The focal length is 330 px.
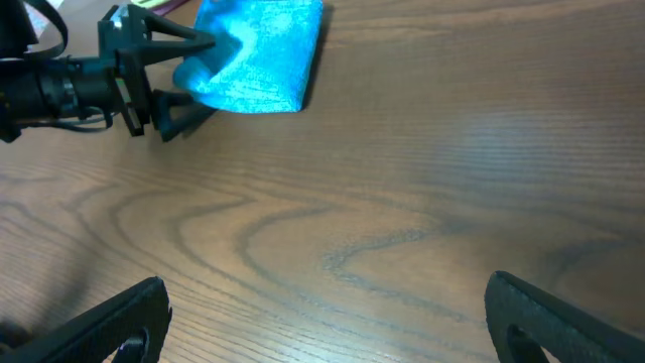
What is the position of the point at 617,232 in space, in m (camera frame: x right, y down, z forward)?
(0.178, 0.031, 0.193)

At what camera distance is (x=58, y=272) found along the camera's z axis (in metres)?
0.400

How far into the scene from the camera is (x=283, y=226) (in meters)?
0.292

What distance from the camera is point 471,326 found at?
0.206 m

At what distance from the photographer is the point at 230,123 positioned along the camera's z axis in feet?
1.228

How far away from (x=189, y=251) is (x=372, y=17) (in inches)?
12.09

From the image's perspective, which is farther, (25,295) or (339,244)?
(25,295)

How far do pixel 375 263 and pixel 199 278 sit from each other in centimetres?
17.1

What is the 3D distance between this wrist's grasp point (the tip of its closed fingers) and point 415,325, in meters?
0.153

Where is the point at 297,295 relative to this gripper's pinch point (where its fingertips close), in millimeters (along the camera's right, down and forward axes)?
(-17, 58, 166)

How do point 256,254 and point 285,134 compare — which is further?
point 285,134

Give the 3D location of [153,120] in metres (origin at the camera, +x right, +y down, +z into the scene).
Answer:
(-0.189, -0.068, 0.370)

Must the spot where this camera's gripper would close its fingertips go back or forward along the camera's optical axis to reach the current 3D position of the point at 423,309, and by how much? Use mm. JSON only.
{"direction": "forward", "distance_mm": 126}

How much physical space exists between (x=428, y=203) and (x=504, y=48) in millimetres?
147

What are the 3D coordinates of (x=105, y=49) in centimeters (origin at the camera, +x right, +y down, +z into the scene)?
(-19.1, -11.6, 28.8)

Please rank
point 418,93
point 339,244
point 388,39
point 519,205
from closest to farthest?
point 519,205 < point 339,244 < point 418,93 < point 388,39

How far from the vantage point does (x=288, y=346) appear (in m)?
0.249

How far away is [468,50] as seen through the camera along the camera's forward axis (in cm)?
28.3

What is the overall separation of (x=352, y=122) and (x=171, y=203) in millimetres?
219

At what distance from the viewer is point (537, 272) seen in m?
0.202

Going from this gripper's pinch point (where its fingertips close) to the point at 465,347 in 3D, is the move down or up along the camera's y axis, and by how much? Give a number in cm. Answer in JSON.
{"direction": "down", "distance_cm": 7.0}

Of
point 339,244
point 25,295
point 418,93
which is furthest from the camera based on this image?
point 25,295

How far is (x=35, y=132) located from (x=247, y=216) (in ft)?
1.756

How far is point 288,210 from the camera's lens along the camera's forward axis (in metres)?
0.296

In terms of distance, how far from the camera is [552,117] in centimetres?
23.3

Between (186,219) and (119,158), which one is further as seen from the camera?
(119,158)

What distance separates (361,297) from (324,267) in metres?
0.038
